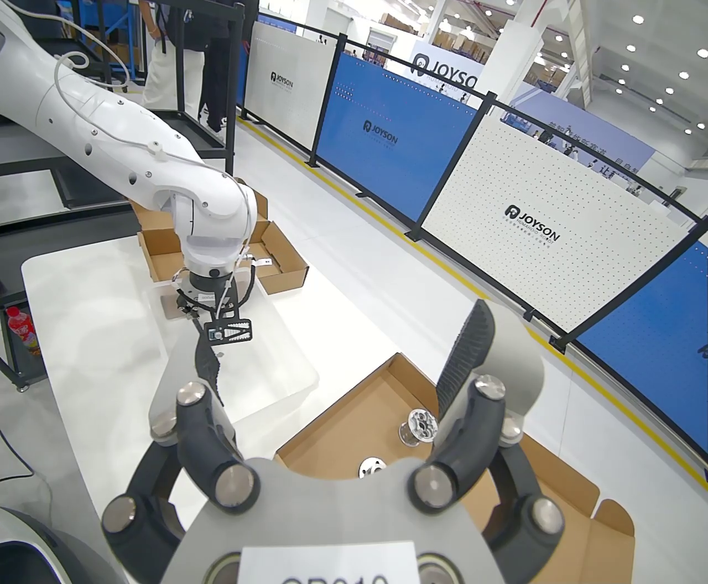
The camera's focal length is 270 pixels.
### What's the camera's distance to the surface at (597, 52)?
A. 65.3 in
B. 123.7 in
B

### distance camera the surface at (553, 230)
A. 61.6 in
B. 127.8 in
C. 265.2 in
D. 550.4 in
A

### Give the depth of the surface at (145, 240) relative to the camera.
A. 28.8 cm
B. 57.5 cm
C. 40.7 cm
B

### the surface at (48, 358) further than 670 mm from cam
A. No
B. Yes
A

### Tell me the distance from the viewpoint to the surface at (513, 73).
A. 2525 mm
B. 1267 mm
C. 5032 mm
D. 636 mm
A

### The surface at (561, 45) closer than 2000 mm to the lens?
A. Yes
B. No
B

